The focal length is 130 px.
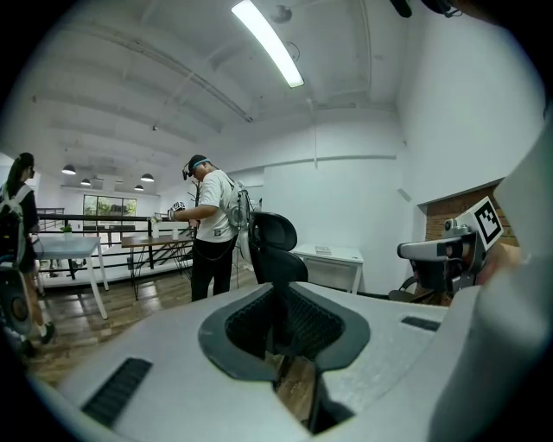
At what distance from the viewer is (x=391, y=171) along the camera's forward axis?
4.729 feet

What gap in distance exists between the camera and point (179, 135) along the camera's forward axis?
9.807ft

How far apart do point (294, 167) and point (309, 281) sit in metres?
1.966

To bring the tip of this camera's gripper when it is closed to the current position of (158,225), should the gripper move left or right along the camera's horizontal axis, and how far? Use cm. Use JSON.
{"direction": "left", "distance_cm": 184.7}

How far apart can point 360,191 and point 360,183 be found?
11.5cm

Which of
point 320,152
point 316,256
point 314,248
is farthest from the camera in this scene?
point 320,152

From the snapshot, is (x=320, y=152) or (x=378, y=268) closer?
(x=378, y=268)

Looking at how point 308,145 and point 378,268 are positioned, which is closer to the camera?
point 378,268

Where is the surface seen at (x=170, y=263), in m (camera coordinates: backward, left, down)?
(-2.133, 2.202, 0.909)

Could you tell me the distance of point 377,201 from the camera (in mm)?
1565

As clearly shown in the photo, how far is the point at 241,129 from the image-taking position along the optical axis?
2.723 meters

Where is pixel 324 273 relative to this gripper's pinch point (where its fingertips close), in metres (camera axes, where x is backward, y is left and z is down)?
(-1.804, -0.710, 0.803)

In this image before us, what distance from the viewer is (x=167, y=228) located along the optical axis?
1762 millimetres

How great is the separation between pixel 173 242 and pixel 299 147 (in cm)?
244.1

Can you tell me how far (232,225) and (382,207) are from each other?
190.4 cm

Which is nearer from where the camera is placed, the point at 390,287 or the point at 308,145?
the point at 390,287

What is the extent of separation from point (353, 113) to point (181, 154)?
5910mm

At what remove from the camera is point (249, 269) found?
2599 mm

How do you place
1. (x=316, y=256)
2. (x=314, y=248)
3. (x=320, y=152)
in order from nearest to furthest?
1. (x=316, y=256)
2. (x=314, y=248)
3. (x=320, y=152)

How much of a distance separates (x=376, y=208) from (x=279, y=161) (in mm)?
1746

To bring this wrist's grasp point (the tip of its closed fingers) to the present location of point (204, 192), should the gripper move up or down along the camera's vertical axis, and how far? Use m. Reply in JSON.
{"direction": "up", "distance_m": 0.256}

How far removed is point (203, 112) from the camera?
2.383m

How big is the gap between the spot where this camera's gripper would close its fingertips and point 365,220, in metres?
1.958

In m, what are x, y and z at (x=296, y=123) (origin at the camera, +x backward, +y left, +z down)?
(-2.073, -0.327, -1.755)

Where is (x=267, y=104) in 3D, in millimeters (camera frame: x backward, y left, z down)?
(-2110, 231, -2318)

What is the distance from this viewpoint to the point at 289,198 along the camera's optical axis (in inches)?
86.09

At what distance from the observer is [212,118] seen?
2674 mm
